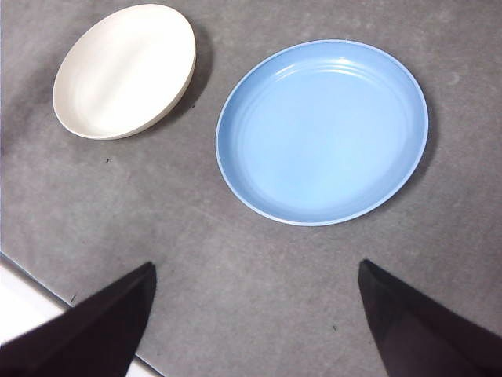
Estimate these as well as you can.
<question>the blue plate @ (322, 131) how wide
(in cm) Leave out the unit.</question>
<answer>19.9</answer>
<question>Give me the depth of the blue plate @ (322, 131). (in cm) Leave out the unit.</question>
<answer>35.7</answer>
